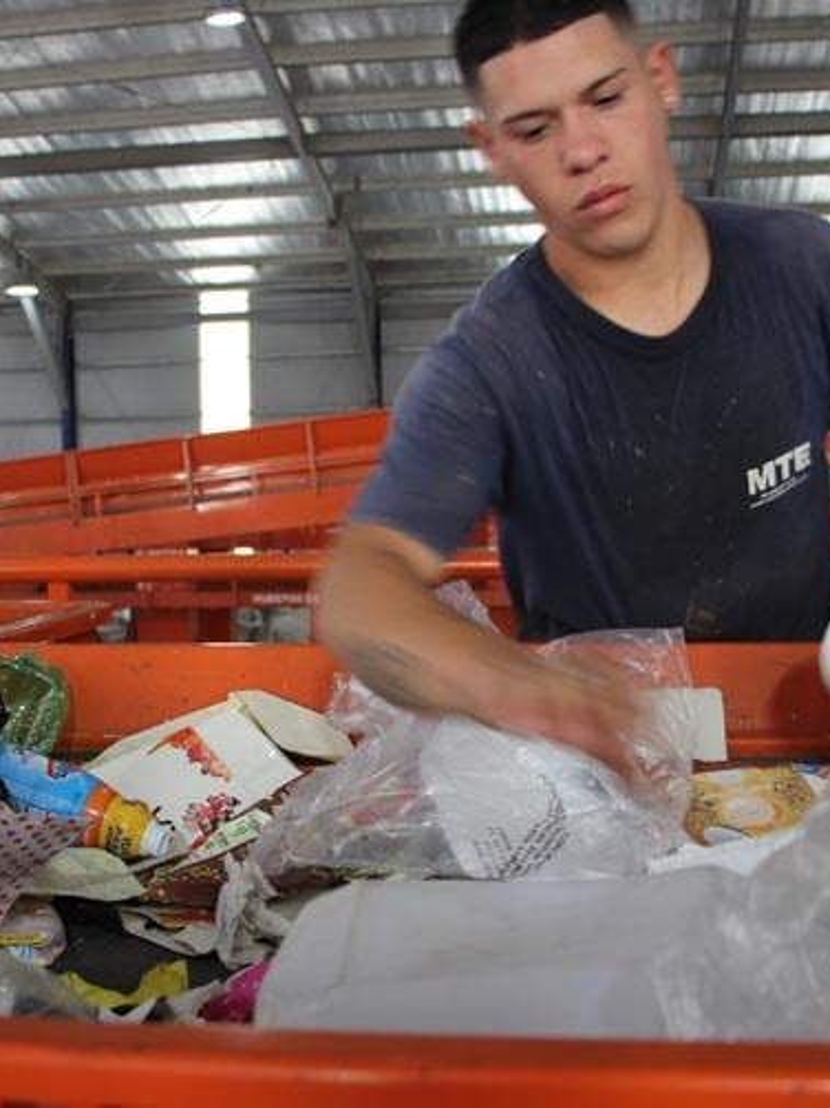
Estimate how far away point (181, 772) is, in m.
1.787
